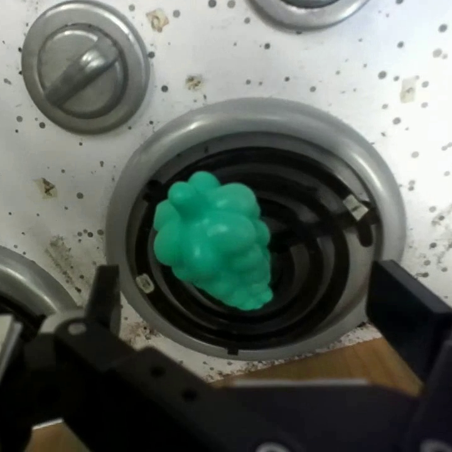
**Question:** how wide would u say the bumpy green toy is
(in mm)
**Answer:** 41

**Question:** the depth at the bumpy green toy, in mm?
**Answer:** 153

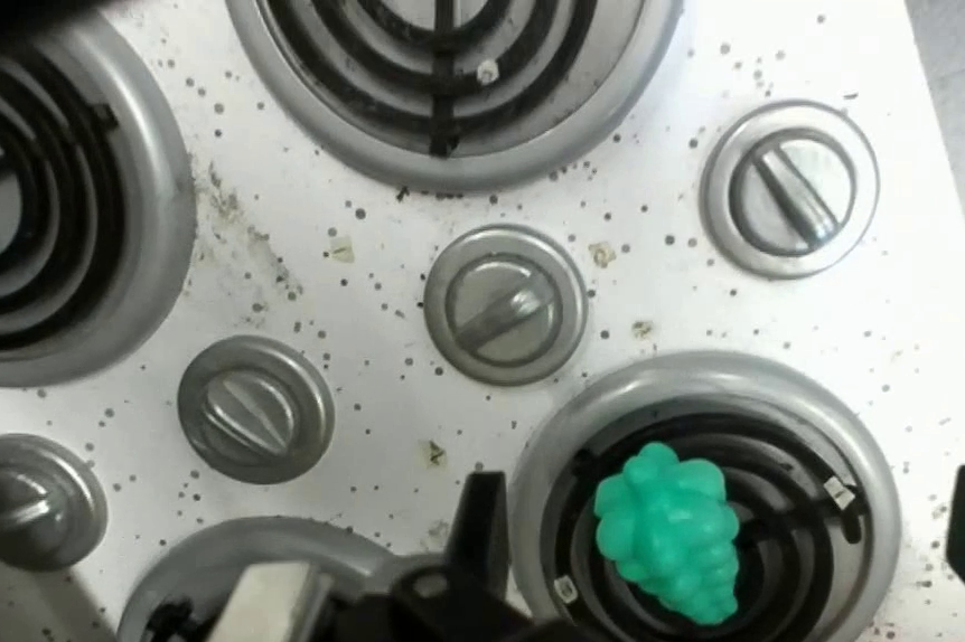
**Question:** how wide would u say the round knob located at [254, 395] is
(in mm)
**Answer:** 52

**Question:** the depth at the bumpy green toy located at [666, 529], in mm?
**Answer:** 225

